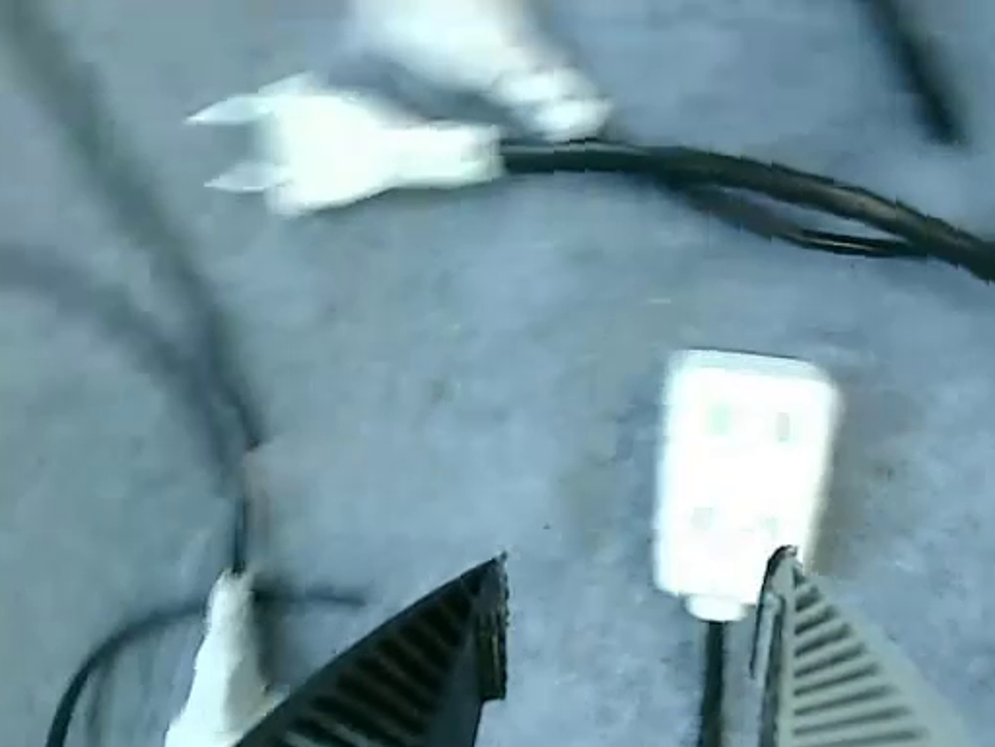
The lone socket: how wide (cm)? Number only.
3.3
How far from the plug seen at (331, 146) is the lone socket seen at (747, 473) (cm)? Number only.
9.9
